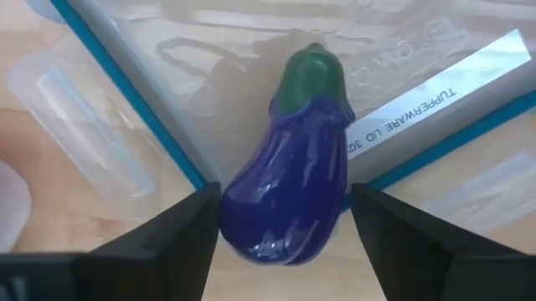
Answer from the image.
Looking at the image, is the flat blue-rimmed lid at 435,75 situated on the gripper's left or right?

right

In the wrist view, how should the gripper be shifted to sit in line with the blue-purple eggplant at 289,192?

left by 0.3 cm; up by 1.3 cm

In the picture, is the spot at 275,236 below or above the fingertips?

below

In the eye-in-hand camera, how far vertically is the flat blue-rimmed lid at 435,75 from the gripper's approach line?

up by 4.6 cm

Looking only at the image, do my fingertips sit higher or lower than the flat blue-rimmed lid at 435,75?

lower

